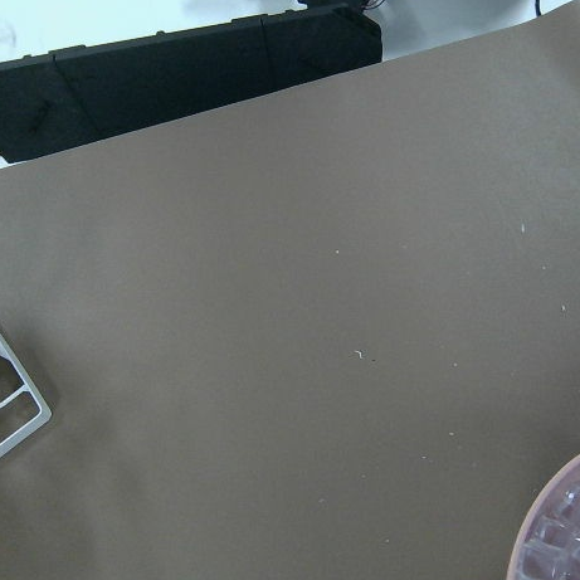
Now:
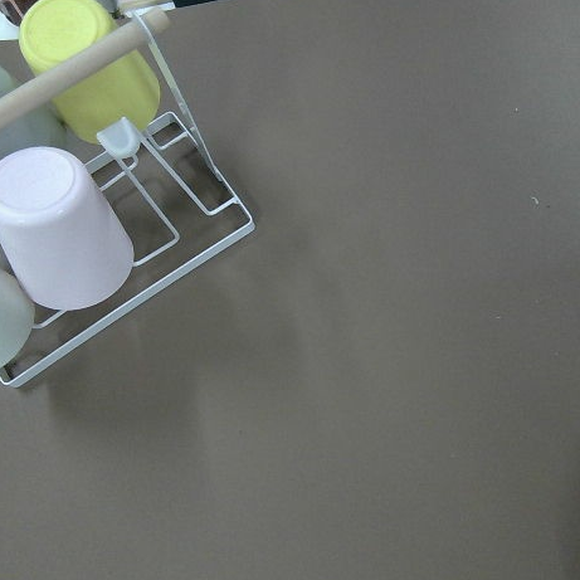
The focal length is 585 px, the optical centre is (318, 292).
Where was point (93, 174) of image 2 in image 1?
out of view
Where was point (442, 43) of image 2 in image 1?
[259, 186]
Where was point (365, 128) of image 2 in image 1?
[176, 288]
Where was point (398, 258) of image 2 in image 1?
[209, 438]
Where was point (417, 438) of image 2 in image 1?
out of view
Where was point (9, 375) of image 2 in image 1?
out of view
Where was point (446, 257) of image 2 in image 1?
[262, 431]
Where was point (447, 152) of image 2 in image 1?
[264, 307]
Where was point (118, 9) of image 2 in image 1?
out of view
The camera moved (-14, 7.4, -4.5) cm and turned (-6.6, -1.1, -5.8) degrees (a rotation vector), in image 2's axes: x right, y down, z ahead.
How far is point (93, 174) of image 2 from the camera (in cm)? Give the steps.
In image 1: out of view, so can't triangulate
Depth by eye ≈ 50.3 cm
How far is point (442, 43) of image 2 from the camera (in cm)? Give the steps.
In image 1: (259, 186)
Lens distortion: small
Corrected for the turn = (259, 186) rotated by (6.6, 1.1, 5.8) degrees = (284, 110)
Shift in x = 284 - 442 = -158 px
Pixels from centre = 284 - 318 = -34 px
Depth = (focal length · move right - pixels from centre · move ahead) / shift = (585 · (-14) - (-34) · (-4.5)) / (-158) = (-8190 - 153) / (-158) = -8343 / (-158) = 52.8 cm
